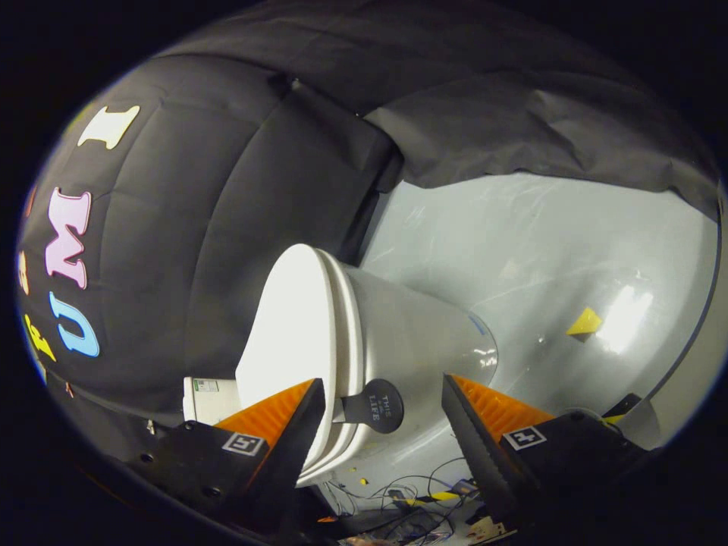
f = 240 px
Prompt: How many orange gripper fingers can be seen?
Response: There are two orange gripper fingers.

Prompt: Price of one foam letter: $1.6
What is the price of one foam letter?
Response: It is $1.6.

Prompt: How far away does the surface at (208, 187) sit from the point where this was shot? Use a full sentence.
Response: From the lens, the surface at (208, 187) is about 56.2 cm away.

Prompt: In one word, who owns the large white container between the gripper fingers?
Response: Unknown

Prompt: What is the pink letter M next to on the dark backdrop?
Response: The pink M is between a yellow letter I and a blue letter U.

